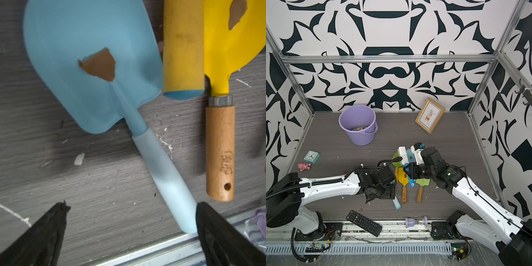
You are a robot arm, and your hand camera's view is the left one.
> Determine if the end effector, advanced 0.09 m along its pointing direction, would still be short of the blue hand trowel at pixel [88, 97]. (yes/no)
no
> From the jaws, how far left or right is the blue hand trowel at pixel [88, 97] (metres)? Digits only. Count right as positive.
-0.028
